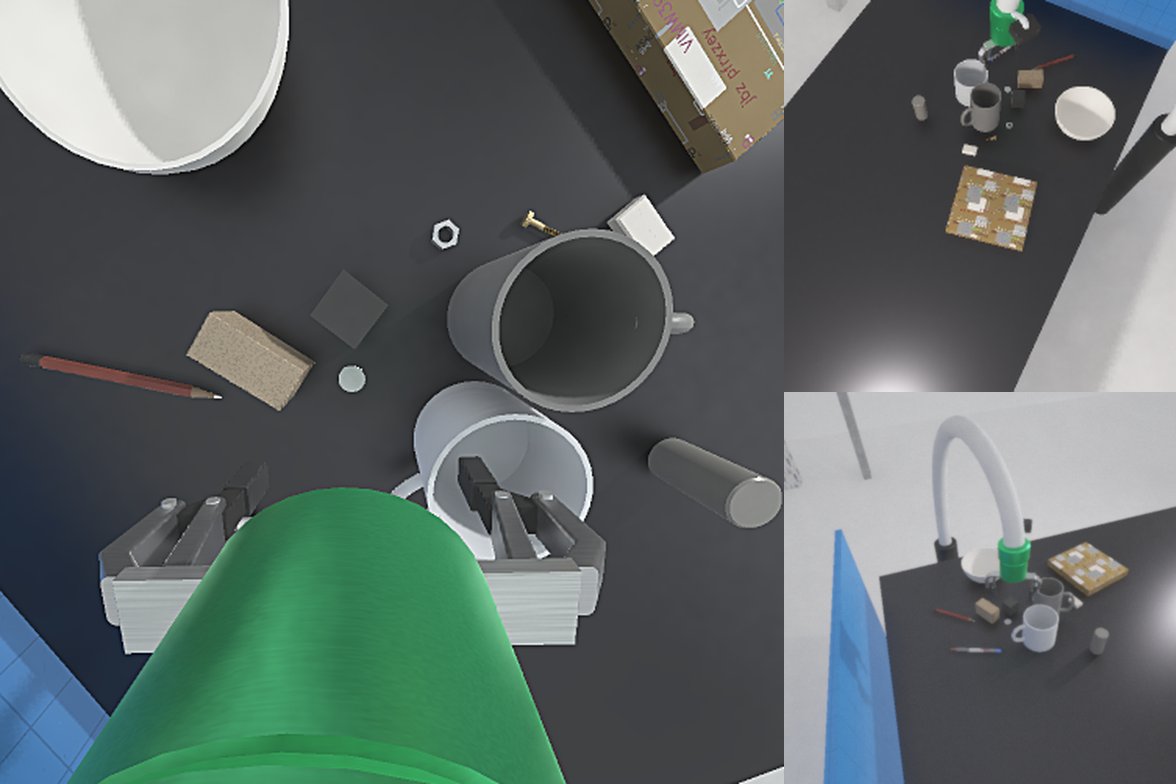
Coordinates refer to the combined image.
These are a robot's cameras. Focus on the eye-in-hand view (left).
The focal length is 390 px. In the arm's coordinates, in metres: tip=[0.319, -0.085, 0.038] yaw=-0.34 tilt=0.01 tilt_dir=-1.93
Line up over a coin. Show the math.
Coin: at (352, 378)
Going straight down, the gripper lands at: (370, 404)
Offset right in the picture ~ -0.012 m
Offset up in the picture ~ 0.020 m
Picture right, in the arm's axes = (cos(yaw), sin(yaw)) = (cos(-0.34), sin(-0.34)) = (0.943, -0.333)
Picture up, in the arm's axes = (-sin(yaw), cos(yaw)) = (0.333, 0.943)
Move = offset right * picture right + offset up * picture up = -0.012 * (0.943, -0.333) + 0.020 * (0.333, 0.943) = (-0.005, 0.023) m
Goal = tip + move = (0.319, -0.085) + (-0.005, 0.023) = (0.314, -0.062) m
Length of the move = sqrt((-0.005)**2 + 0.023**2) = 0.024 m
Lined up to begin with (within 0.02 m)? 0.024 >= 0.02, so no
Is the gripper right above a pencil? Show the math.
Pencil: at (114, 375)
Going straight down, the gripper lands at: (370, 404)
Offset right in the picture ~ -0.180 m
Offset up in the picture ~ 0.027 m
Picture right, in the arm's axes = (cos(yaw), sin(yaw)) = (cos(-0.34), sin(-0.34)) = (0.943, -0.333)
Picture up, in the arm's axes = (-sin(yaw), cos(yaw)) = (0.333, 0.943)
Move = offset right * picture right + offset up * picture up = -0.180 * (0.943, -0.333) + 0.027 * (0.333, 0.943) = (-0.161, 0.085) m
Goal = tip + move = (0.319, -0.085) + (-0.161, 0.085) = (0.158, 0.000) m
Length of the move = sqrt((-0.161)**2 + 0.085**2) = 0.182 m
Lined up (within 0.02 m)? 0.182 >= 0.02, so no
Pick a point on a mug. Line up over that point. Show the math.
Mug: at (502, 449)
Going straight down, the gripper lands at: (370, 404)
Offset right in the picture ~ 0.100 m
Offset up in the picture ~ -0.037 m
Picture right, in the arm's axes = (cos(yaw), sin(yaw)) = (cos(-0.34), sin(-0.34)) = (0.943, -0.333)
Picture up, in the arm's axes = (-sin(yaw), cos(yaw)) = (0.333, 0.943)
Move = offset right * picture right + offset up * picture up = 0.100 * (0.943, -0.333) + (-0.037) * (0.333, 0.943) = (0.082, -0.068) m
Goal = tip + move = (0.319, -0.085) + (0.082, -0.068) = (0.401, -0.153) m
Length of the move = sqrt(0.082**2 + (-0.068)**2) = 0.107 m
Lined up to begin with (within 0.02 m)? 0.107 >= 0.02, so no
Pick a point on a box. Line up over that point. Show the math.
Box: at (250, 358)
Going straight down, the gripper lands at: (370, 404)
Offset right in the picture ~ -0.071 m
Offset up in the picture ~ 0.042 m
Picture right, in the arm's axes = (cos(yaw), sin(yaw)) = (cos(-0.34), sin(-0.34)) = (0.943, -0.333)
Picture up, in the arm's axes = (-sin(yaw), cos(yaw)) = (0.333, 0.943)
Move = offset right * picture right + offset up * picture up = -0.071 * (0.943, -0.333) + 0.042 * (0.333, 0.943) = (-0.053, 0.063) m
Goal = tip + move = (0.319, -0.085) + (-0.053, 0.063) = (0.266, -0.022) m
Length of the move = sqrt((-0.053)**2 + 0.063**2) = 0.082 m
Lined up to begin with (within 0.02 m)? 0.082 >= 0.02, so no
